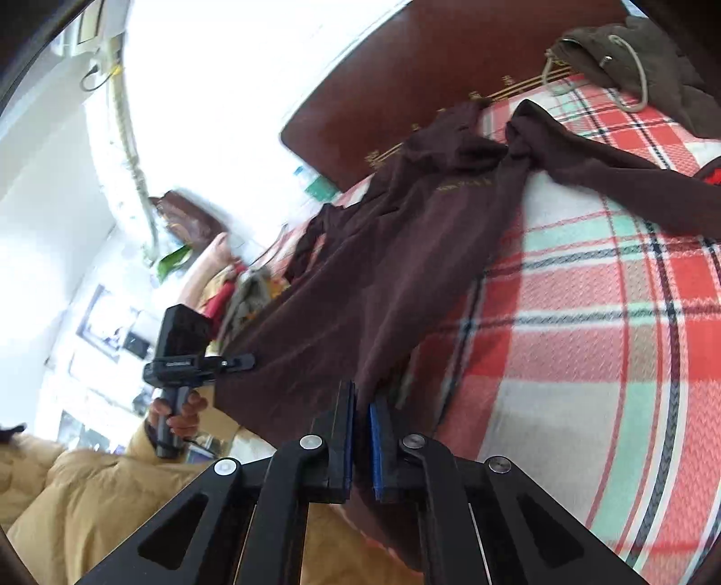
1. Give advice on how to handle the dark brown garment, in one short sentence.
Grip it gently by an edge and lift slowly so that the fabric doesn't snag or stretch.
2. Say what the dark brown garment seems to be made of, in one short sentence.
It seems to be made of soft, stretchy fabric.
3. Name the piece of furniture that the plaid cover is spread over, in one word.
Bed
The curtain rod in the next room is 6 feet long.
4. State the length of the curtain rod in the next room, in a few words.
6 feet
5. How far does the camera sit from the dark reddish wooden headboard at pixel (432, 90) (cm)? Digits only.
37.2
